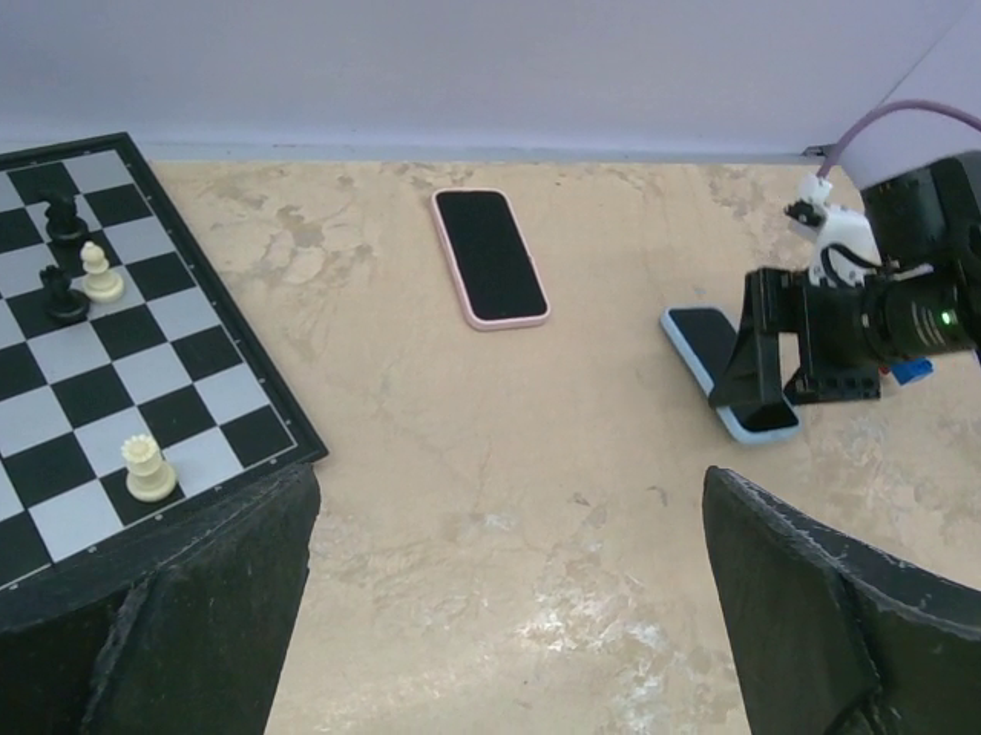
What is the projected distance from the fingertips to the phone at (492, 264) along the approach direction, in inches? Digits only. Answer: 14.8
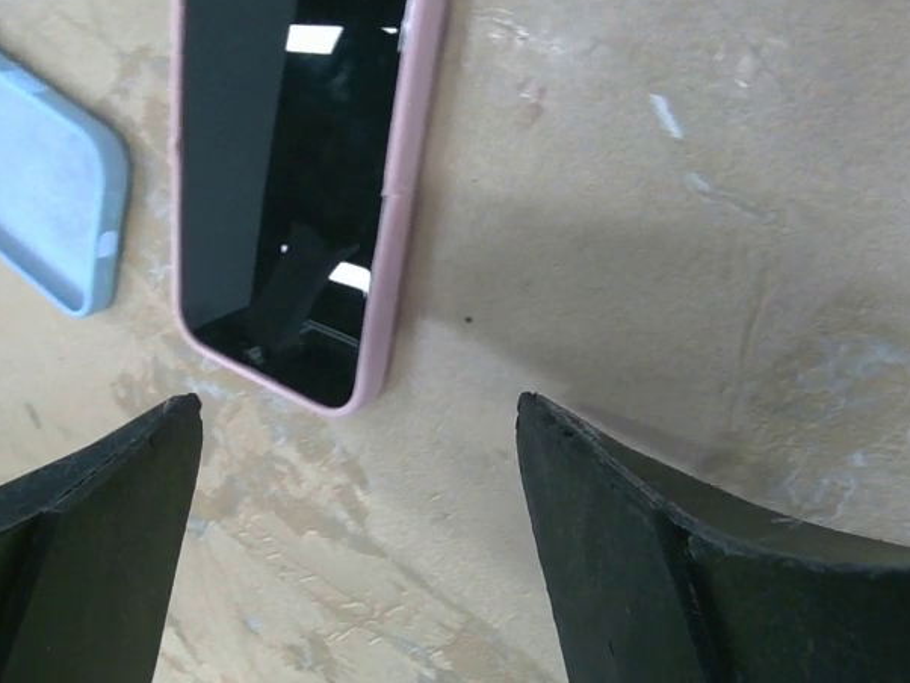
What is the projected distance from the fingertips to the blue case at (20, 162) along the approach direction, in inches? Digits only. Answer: 5.5
